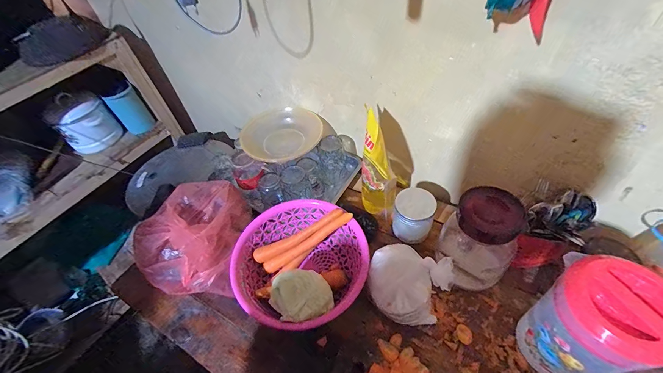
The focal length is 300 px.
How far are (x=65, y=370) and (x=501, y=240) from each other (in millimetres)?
1746

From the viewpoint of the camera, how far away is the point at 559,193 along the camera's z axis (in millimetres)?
588

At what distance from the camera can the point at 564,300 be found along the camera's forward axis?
39.5cm

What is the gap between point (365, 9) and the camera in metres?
0.603

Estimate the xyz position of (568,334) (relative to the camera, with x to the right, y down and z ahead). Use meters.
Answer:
(0.312, 0.194, 0.395)

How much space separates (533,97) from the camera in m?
0.524

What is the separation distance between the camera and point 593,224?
562mm

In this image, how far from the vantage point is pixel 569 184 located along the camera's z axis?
22.59 inches

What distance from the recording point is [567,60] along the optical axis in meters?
0.458

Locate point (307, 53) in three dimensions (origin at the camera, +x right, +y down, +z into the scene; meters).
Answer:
(-0.059, -0.333, 0.755)

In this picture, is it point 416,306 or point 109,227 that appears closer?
point 416,306

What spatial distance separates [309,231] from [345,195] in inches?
8.56

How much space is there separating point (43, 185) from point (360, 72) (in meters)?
1.149

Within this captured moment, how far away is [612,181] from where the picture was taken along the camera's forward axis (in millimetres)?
536

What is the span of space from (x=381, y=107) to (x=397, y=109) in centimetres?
4.0

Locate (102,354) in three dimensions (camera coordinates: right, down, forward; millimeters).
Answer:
(-1026, 750, 1346)

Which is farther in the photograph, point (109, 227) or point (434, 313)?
point (109, 227)

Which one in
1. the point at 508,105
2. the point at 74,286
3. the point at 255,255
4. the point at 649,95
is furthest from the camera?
the point at 74,286

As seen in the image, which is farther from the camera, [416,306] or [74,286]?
[74,286]

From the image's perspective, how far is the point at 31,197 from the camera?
997mm

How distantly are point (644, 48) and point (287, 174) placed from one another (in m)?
0.644

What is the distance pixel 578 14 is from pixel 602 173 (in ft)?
0.927

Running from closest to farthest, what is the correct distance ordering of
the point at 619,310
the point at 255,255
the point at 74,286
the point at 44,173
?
the point at 619,310 < the point at 255,255 < the point at 44,173 < the point at 74,286
